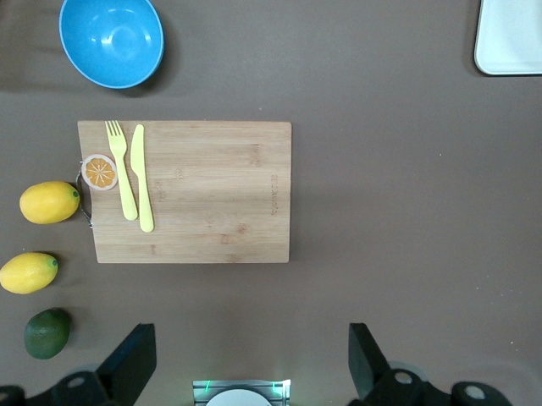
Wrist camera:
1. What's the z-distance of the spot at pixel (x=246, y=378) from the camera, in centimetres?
Its depth is about 64.6 cm.
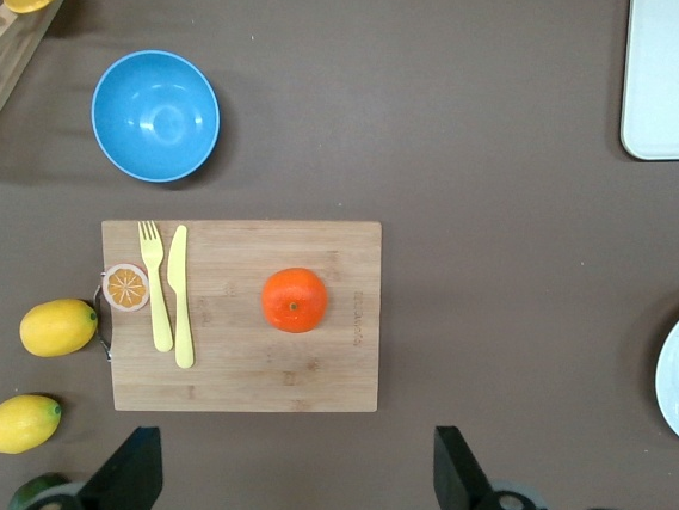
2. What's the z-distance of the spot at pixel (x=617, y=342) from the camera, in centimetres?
Its depth is about 59.0 cm.
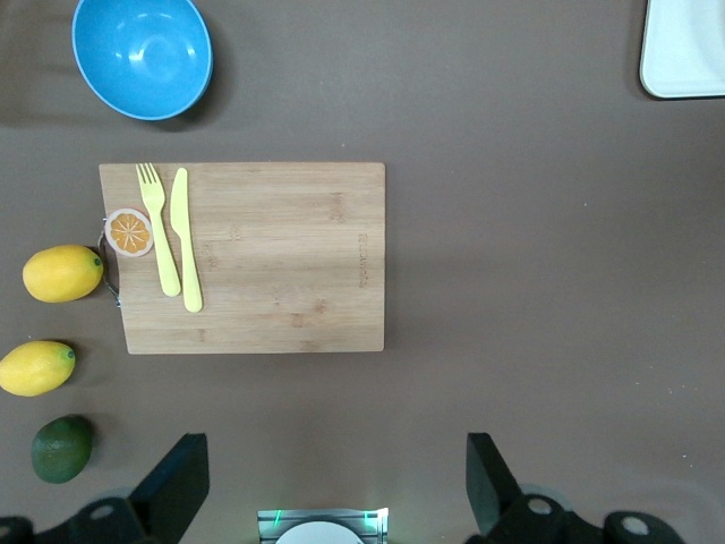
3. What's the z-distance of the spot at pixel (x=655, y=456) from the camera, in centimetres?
Its depth is about 64.4 cm.
